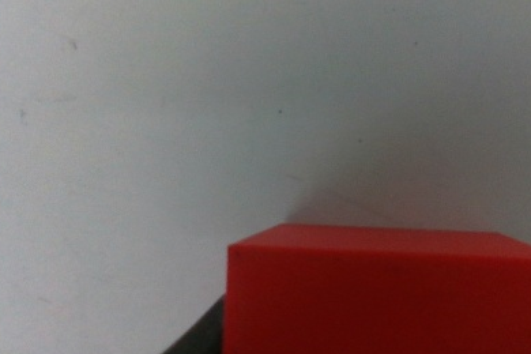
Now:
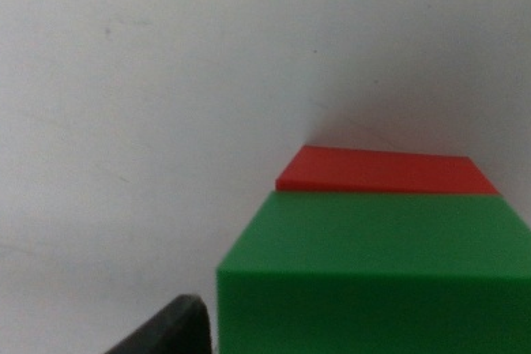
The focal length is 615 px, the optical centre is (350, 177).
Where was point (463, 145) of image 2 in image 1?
[481, 210]
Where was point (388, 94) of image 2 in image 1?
[377, 155]
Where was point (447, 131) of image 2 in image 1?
[457, 194]
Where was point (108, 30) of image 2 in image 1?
[22, 112]
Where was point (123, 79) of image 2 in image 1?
[42, 170]
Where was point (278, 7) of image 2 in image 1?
[230, 62]
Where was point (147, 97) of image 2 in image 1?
[73, 189]
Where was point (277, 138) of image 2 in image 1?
[240, 225]
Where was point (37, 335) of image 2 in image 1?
out of view
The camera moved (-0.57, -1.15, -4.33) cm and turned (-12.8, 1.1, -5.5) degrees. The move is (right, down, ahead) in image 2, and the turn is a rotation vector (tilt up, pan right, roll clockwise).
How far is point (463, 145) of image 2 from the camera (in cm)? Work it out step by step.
Match in image 1: (481, 210)
Lens distortion: small
With the camera's turn undone = (481, 210) rotated by (12.8, -1.1, 5.5) degrees = (473, 84)
Shift in y = 84 - 145 = -61 px
Pixels from centre = 84 - 177 = -93 px
Depth = (focal length × move down - pixels from centre × move ahead) / shift = (615 × (-1.15) - (-93) × (-4.33)) / (-61) = (-707.25 - 402.69) / (-61) = -1109.94 / (-61) = 18.2 cm
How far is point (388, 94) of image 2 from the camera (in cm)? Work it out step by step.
Match in image 1: (377, 155)
Lens distortion: small
With the camera's turn undone = (377, 155) rotated by (12.8, -1.1, 5.5) degrees = (375, 16)
Shift in y = 16 - 94 = -78 px
Pixels from centre = 16 - 177 = -161 px
Depth = (focal length × move down - pixels from centre × move ahead) / shift = (615 × (-1.15) - (-161) × (-4.33)) / (-78) = (-707.25 - 697.13) / (-78) = -1404.38 / (-78) = 18.0 cm
